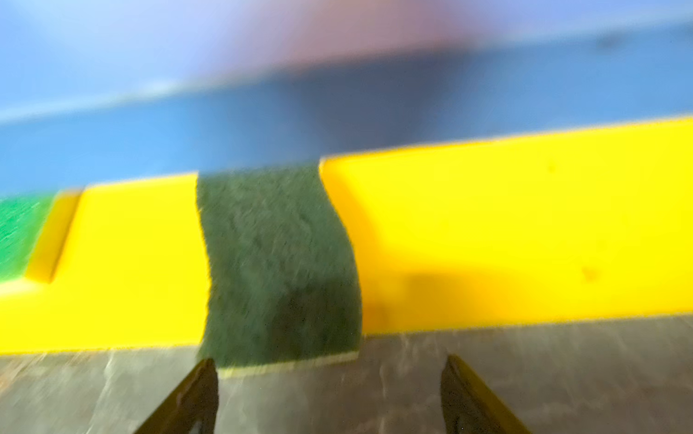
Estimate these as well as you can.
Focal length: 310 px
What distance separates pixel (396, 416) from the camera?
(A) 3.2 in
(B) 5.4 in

(B)

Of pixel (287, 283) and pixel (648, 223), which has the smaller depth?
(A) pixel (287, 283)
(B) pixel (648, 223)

(A)

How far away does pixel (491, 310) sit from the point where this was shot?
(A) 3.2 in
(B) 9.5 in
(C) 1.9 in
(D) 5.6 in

(D)

